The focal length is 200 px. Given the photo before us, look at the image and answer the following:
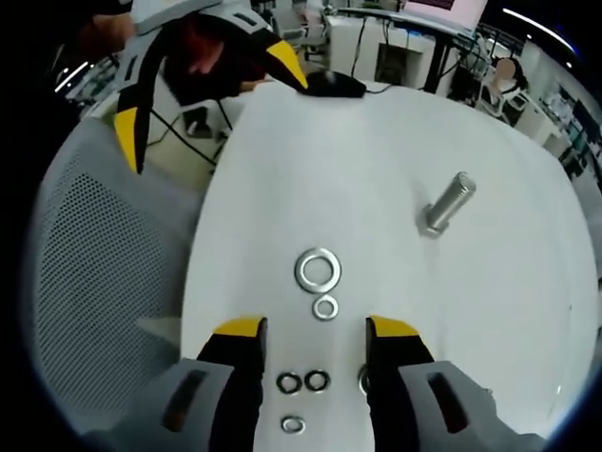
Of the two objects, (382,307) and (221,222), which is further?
(221,222)

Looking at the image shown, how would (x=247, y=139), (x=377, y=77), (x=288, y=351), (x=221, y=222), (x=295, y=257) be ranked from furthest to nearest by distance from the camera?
(x=377, y=77)
(x=247, y=139)
(x=221, y=222)
(x=295, y=257)
(x=288, y=351)

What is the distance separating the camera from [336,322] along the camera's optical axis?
0.134m

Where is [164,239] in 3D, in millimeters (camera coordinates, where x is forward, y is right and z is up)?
(158, -129, -12)

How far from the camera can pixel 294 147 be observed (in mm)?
221

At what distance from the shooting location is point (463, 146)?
218 mm

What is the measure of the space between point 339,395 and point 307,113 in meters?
0.319

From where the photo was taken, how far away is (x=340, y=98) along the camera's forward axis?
27.3 cm

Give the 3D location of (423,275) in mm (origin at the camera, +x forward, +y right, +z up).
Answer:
(143, 103, -41)

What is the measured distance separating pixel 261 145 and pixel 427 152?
21.0 centimetres

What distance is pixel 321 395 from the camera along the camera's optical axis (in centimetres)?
10.8

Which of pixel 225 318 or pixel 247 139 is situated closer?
pixel 225 318

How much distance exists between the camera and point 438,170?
0.195 metres

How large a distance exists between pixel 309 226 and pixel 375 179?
8.5 cm

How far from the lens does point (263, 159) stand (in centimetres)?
21.6

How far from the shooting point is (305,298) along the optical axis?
145 mm

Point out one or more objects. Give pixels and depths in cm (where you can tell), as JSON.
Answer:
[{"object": "large washer", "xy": [318, 268], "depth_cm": 15.5}, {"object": "small washer", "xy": [325, 307], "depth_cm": 14.0}, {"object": "mesh chair", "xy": [100, 284]}]

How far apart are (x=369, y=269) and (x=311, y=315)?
5.8 centimetres
